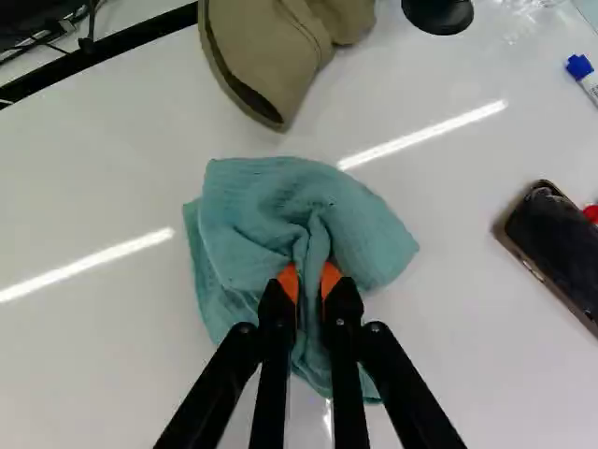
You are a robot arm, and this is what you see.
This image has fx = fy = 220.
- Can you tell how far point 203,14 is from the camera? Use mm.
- It's about 258 millimetres away.
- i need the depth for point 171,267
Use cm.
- About 21.8 centimetres.
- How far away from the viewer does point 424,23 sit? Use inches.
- Close to 10.3 inches.
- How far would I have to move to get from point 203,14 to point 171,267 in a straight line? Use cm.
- Approximately 29.6 centimetres.
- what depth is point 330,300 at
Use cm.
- It's about 12.2 centimetres away.
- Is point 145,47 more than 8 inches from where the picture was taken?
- Yes
